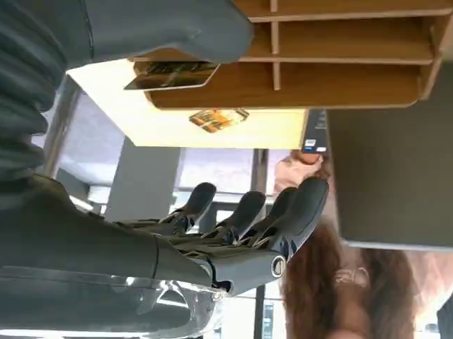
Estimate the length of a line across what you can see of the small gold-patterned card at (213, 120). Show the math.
Physical size: about 9.6 cm
Edges: (191, 122), (246, 119)
Apparent size = sqrt((246 - 191)^2 + (122 - 119)^2) = 55 px
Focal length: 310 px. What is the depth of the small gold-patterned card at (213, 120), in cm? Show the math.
Depth = focal length * physical size / apparent size = 310 * 9.6 / 55 = 54.1 cm
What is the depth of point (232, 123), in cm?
52.1
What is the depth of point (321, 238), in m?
0.728
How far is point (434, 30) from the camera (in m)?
0.188
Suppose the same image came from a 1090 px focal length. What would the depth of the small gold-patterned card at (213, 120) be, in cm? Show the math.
Depth = focal length * physical size / apparent size = 1090 * 9.6 / 55 = 190.3 cm
